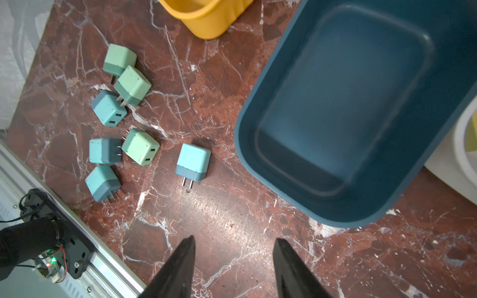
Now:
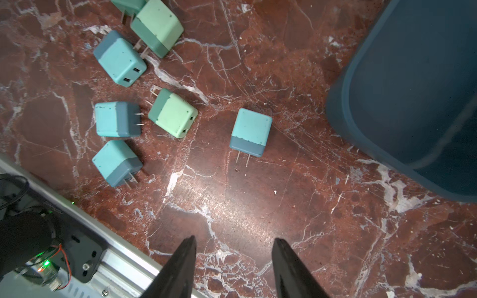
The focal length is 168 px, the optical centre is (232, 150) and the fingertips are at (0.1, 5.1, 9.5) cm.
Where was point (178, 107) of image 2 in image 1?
[141, 142]
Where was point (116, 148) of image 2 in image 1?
[100, 172]
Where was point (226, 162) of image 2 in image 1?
[180, 184]
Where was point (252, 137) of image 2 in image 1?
[191, 165]
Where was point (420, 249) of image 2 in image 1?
[348, 275]
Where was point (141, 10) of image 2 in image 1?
[120, 75]
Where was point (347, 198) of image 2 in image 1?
[276, 220]
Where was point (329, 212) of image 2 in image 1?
[261, 233]
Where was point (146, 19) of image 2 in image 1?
[123, 82]
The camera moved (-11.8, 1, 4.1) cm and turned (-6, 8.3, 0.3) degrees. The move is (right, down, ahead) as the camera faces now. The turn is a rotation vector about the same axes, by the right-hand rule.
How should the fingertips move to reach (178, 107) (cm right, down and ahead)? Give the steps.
In image 1: (141, 142)
Lens distortion: small
Corrected for the turn = (141, 142) rotated by (6, -8.3, -0.3) degrees = (105, 123)
Shift in x = 105 − 178 = -73 px
Pixels from centre = 105 − 232 = -127 px
Depth = (focal length × move right − pixels from centre × move ahead) ÷ shift = (168 × (-11.8) − (-127) × 4.1) ÷ (-73) = (-1982.4 − (-520.7)) ÷ (-73) = -1461.7 ÷ (-73) = 20.0 cm
Right of the camera ≈ -6.4 cm
Down from the camera ≈ -4.7 cm
Offset = (right, down, depth) − fingertips = (-6.4, -4.7, 20.0) − (0.1, 5.1, 9.5) = (-6.5, -9.8, 10.5) cm
Would closing now pinch that exact spot? no
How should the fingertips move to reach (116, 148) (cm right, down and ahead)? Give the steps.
In image 1: (100, 172)
Lens distortion: small
Corrected for the turn = (100, 172) rotated by (6, -8.3, -0.3) degrees = (57, 157)
Shift in x = 57 − 116 = -59 px
Pixels from centre = 57 − 232 = -175 px
Depth = (focal length × move right − pixels from centre × move ahead) ÷ shift = (168 × (-11.8) − (-175) × 4.1) ÷ (-59) = (-1982.4 − (-717.5)) ÷ (-59) = -1264.9 ÷ (-59) = 21.4 cm
Right of the camera = (x − centre x) × depth ÷ focal length = (116 − 232) × 21.4 ÷ 168 = -14.8 cm
Down from the camera = (y − centre y) × depth ÷ focal length = (148 − 150) × 21.4 ÷ 168 = -0.3 cm
Offset = (right, down, depth) − fingertips = (-14.8, -0.3, 21.4) − (0.1, 5.1, 9.5) = (-14.9, -5.4, 11.9) cm
Would closing now pinch that exact spot? no
